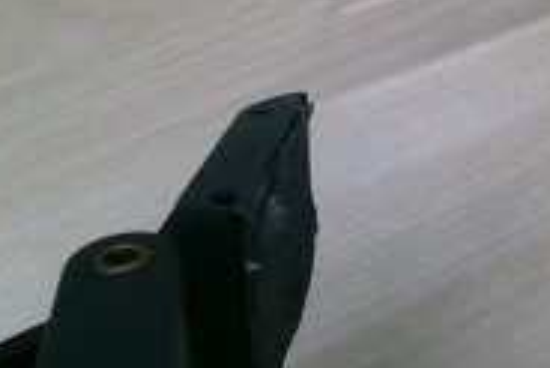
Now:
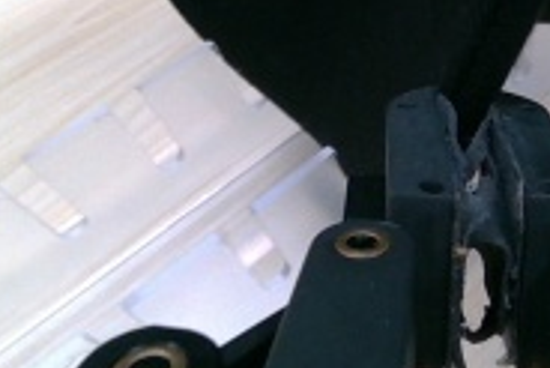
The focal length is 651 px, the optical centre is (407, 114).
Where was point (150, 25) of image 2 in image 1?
out of view
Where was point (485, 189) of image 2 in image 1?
on the gripper
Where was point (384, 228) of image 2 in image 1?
on the gripper
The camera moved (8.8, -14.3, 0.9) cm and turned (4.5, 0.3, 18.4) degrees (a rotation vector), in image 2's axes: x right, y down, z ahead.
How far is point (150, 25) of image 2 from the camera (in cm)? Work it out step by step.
Match in image 1: out of view, so can't triangulate
Depth: about 33.2 cm
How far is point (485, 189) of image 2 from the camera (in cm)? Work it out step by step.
Match in image 1: it moves with the camera, so can't triangulate
Depth: about 9.5 cm
